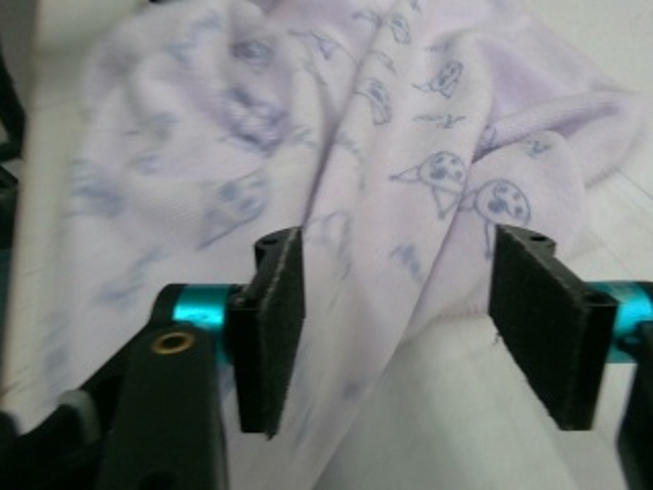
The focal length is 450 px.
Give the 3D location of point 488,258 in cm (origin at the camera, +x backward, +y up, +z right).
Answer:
(-16.7, -0.5, 6.3)

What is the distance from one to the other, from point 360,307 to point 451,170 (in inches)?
2.73

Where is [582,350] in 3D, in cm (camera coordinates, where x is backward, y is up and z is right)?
(-7.0, -1.7, 4.2)

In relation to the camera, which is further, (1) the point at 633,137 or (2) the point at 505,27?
(2) the point at 505,27

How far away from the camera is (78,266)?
0.612ft

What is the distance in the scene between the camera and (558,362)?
0.247 feet

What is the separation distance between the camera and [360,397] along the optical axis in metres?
0.149

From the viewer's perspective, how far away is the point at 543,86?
8.55 inches

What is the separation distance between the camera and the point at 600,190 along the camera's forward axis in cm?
18.4

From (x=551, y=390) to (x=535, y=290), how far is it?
19mm

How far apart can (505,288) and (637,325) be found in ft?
0.100

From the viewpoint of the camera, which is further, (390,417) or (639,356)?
(390,417)

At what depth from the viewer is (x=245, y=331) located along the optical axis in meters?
0.073

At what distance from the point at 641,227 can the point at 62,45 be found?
0.390 m

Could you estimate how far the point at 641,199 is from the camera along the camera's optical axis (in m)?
0.179

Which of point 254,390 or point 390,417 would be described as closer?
point 254,390

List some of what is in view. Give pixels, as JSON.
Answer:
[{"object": "towel", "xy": [400, 154]}]

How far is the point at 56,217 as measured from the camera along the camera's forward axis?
0.747 ft
